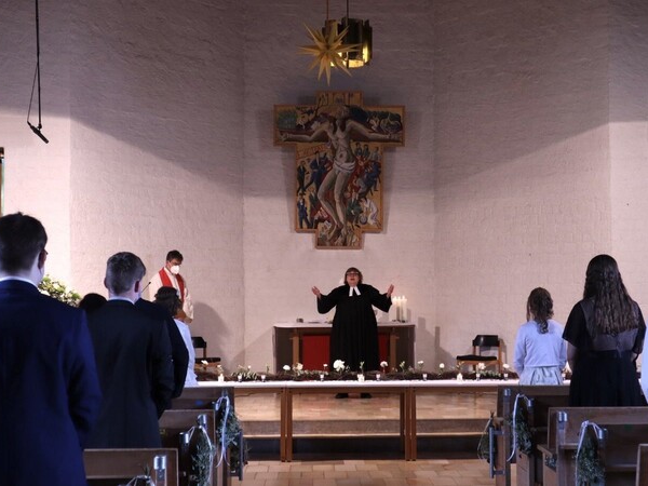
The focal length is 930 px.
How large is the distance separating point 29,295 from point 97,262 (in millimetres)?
8093

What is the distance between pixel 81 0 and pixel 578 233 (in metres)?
6.37

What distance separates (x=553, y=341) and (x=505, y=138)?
20.4 feet

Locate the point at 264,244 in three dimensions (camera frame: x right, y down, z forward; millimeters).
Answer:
(-875, 24, 13675)

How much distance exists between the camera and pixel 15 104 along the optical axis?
10024 mm

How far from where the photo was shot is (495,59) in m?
12.7

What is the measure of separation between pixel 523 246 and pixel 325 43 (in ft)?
14.6

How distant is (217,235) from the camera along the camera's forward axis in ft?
43.1

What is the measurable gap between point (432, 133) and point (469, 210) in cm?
142

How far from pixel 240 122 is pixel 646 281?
245 inches

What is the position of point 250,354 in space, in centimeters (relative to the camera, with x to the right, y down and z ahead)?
(-107, 162, 1354)

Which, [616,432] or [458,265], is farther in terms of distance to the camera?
[458,265]

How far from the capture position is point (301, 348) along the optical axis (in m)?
12.6

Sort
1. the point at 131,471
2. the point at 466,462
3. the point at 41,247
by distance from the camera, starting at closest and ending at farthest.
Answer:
the point at 41,247 → the point at 131,471 → the point at 466,462

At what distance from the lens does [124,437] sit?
4009 millimetres

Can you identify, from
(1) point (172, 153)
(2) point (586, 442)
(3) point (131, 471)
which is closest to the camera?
(3) point (131, 471)

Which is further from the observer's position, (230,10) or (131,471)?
(230,10)

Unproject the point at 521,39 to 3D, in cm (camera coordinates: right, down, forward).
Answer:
(261, -270, 1230)

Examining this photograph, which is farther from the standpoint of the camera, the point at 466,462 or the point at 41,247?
the point at 466,462

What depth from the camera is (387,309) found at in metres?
12.2

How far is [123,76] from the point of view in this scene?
11276 millimetres

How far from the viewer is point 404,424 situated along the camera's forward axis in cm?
843

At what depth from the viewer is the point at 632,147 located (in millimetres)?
10508
